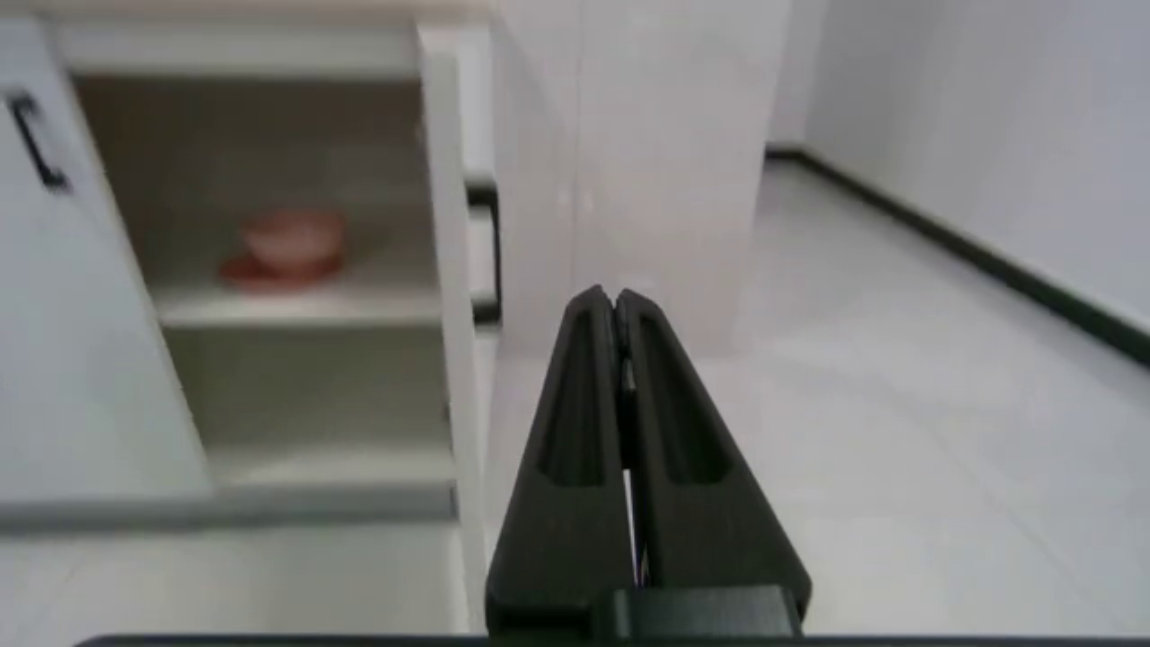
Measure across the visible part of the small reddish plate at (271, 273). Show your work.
Actual span ≈ 16.0 cm
Edges: (220, 273), (333, 273)
Span in the image = 333 − 220 = 113 px
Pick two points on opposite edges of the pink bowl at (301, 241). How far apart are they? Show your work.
Actual span ≈ 12.4 cm
Edges: (245, 241), (342, 241)
Span in the image = 342 − 245 = 97 px
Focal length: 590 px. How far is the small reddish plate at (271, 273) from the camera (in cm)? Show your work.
Distance from the camera = focal length × actual span / span in the image = 590 × 16.0 / 113 = 83.5 cm
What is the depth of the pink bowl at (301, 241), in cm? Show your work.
Distance from the camera = focal length × actual span / span in the image = 590 × 12.4 / 97 = 75.4 cm
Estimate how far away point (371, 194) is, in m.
1.123
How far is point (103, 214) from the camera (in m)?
0.653
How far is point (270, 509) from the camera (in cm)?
94.4
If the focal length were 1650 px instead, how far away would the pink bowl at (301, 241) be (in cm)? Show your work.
Distance from the camera = focal length × actual span / span in the image = 1650 × 12.4 / 97 = 210.9 cm
